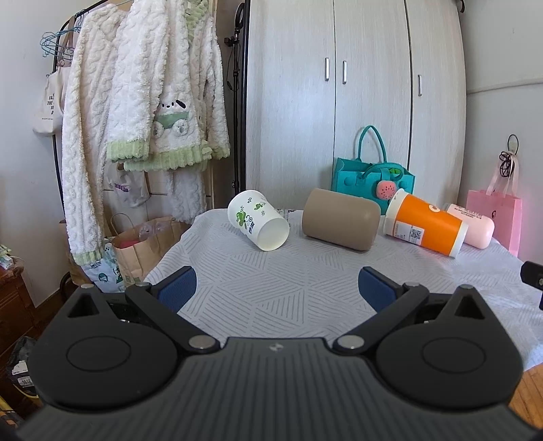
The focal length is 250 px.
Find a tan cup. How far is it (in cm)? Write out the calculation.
Location: (336, 218)
Edge pixels: (304, 208), (377, 229)
Size in the image = sqrt((377 - 304)^2 + (229 - 208)^2) = 76 px
Actual size: about 10.9 cm
Depth = focal length * actual size / size in the image = 250 * 10.9 / 76 = 35.9 cm
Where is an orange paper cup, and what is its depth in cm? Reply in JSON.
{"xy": [411, 219], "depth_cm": 35.4}
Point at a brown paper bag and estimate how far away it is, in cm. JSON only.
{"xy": [136, 261], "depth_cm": 85.6}
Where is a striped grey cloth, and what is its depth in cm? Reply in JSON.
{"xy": [300, 288], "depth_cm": 27.0}
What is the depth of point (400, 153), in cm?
98.2
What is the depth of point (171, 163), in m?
0.661
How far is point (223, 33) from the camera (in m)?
1.048
